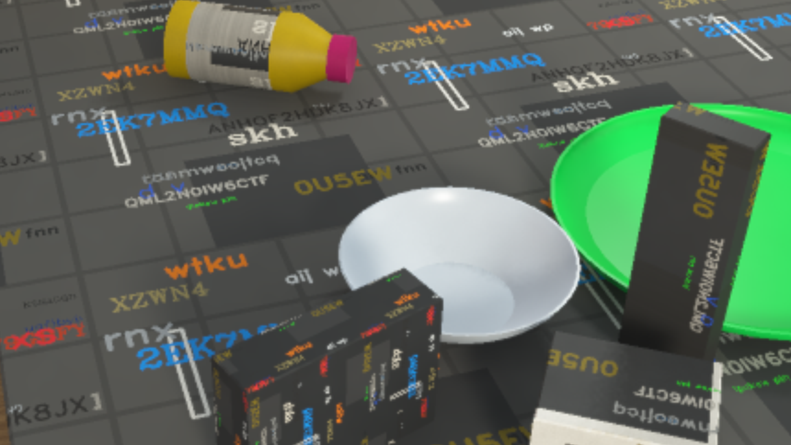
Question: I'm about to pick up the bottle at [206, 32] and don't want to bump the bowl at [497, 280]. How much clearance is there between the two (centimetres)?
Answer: About 14.6cm

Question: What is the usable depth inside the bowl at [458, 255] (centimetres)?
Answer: About 2.8cm

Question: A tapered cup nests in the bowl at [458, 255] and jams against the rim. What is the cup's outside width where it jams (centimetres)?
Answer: About 11.6cm

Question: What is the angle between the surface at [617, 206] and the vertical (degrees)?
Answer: About 90 degrees

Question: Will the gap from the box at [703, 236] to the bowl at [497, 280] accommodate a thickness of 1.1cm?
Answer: Yes

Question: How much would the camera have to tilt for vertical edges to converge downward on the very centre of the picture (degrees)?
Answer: About 53 degrees

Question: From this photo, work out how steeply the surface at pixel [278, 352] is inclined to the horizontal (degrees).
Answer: About 0 degrees

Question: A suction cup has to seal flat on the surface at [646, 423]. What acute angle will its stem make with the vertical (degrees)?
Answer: About 0 degrees

